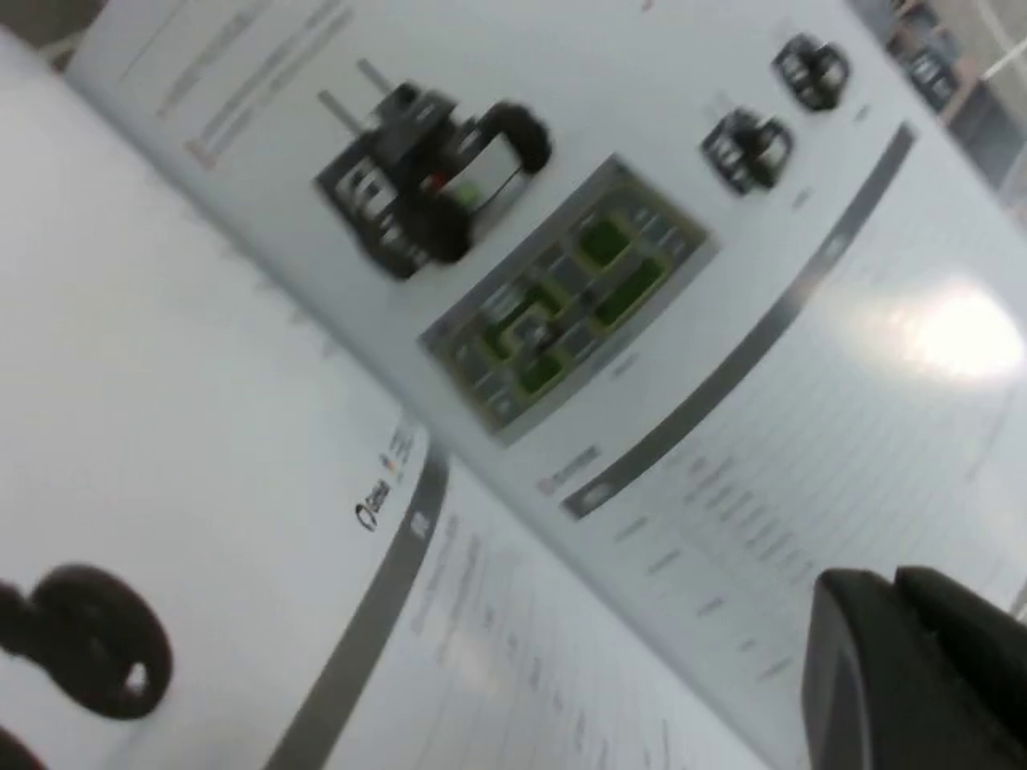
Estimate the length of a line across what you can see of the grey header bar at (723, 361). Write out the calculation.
True size ~ 15.7 cm
Endpoints: (584, 517), (902, 163)
Apparent size = sqrt((902 - 584)**2 + (517 - 163)**2) = 476 px
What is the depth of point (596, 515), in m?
0.293
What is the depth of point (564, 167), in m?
0.274
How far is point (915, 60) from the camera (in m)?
0.373
